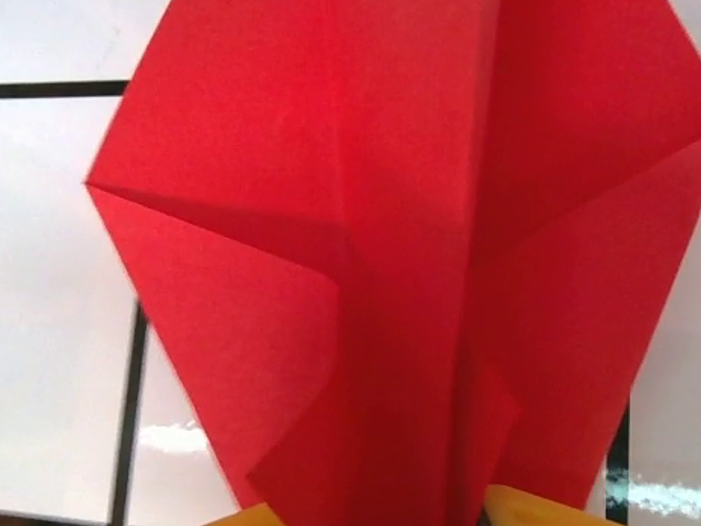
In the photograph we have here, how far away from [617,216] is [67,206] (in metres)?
0.120

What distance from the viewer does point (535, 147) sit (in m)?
0.102

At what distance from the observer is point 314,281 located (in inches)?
3.87

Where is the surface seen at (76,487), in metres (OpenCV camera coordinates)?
(-0.059, 0.048, 0.129)

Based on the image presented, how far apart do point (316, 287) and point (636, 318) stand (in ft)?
0.188

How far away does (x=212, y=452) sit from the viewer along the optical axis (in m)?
0.123

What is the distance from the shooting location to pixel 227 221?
0.335 feet

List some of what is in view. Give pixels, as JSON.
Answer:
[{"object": "paper plane", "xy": [411, 216]}]

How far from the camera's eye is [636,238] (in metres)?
0.102

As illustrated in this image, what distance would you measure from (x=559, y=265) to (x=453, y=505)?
0.044 meters

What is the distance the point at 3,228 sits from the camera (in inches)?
5.75

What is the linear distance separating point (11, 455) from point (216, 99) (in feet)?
0.303

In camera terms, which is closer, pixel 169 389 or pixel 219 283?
pixel 219 283

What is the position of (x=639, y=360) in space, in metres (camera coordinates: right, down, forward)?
(0.053, 0.018, 0.105)

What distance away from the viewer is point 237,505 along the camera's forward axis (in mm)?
119

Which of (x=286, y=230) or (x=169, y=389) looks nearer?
(x=286, y=230)

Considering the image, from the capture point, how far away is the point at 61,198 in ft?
0.473

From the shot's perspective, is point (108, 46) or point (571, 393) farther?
point (108, 46)
